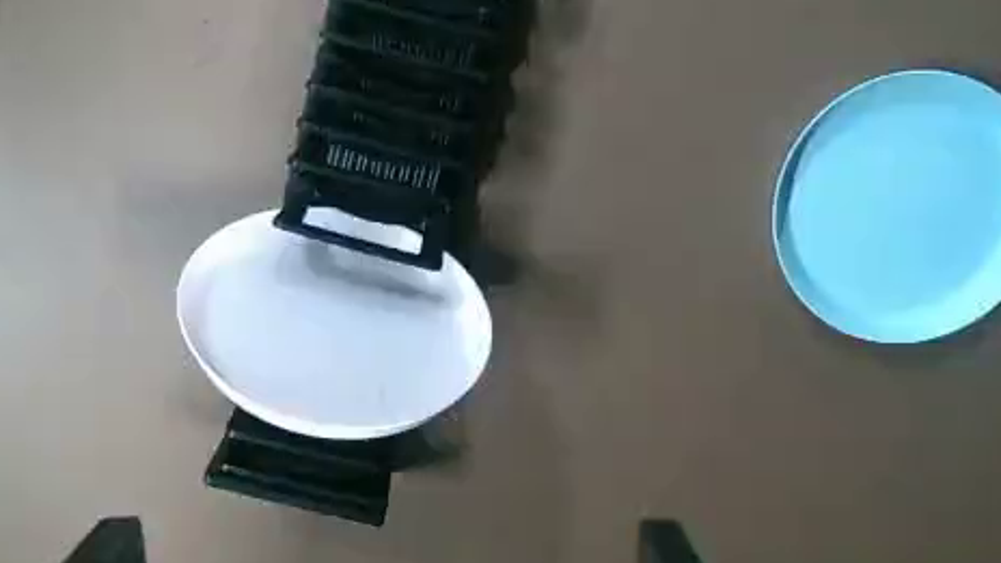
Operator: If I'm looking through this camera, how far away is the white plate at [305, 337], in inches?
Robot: 19.3
